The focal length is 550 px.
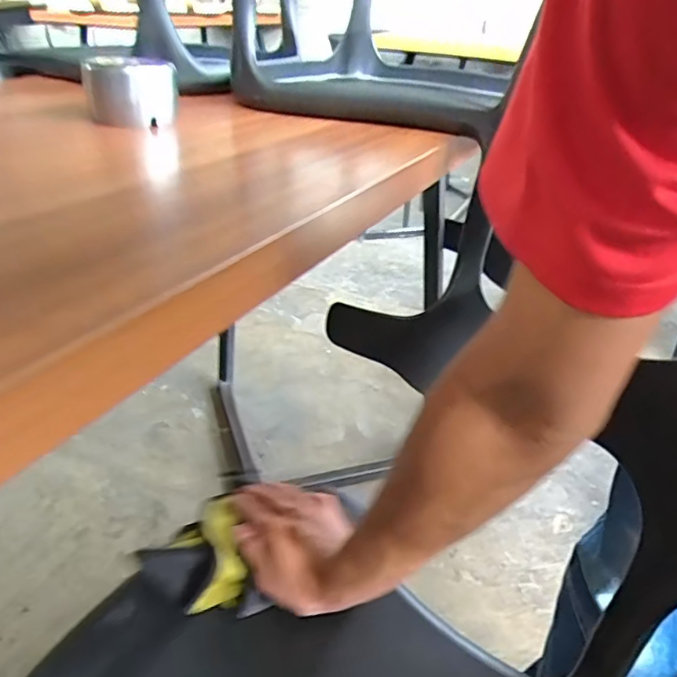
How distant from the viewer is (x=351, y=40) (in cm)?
82.6

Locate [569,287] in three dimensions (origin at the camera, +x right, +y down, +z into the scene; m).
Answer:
(0.086, -0.019, 0.207)

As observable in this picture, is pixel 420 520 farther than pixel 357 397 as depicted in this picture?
No

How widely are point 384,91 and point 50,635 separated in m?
1.000

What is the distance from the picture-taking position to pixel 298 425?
4.306 ft

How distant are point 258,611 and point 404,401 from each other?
3.415 feet

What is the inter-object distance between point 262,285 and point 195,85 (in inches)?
19.79

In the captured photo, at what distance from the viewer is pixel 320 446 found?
1.246m

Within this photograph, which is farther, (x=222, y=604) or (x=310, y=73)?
(x=310, y=73)

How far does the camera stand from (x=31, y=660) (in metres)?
0.812

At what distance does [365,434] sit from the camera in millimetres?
1280

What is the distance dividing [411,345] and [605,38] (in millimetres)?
489

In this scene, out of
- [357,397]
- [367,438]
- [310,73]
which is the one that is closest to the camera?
[310,73]

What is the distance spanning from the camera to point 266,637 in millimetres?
423

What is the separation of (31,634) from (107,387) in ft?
2.815

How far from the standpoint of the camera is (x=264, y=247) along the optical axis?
284 millimetres

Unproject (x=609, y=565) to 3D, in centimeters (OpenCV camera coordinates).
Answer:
(24.1, 20.2, 48.9)

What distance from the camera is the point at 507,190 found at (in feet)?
0.721

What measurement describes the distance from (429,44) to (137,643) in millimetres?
2330

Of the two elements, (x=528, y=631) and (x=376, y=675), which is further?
(x=528, y=631)

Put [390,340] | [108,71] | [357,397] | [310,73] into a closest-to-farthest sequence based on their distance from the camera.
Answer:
[108,71], [390,340], [310,73], [357,397]

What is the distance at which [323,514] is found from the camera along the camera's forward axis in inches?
19.05

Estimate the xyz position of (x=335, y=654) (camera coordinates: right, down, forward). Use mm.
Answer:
(-2, 244, 420)
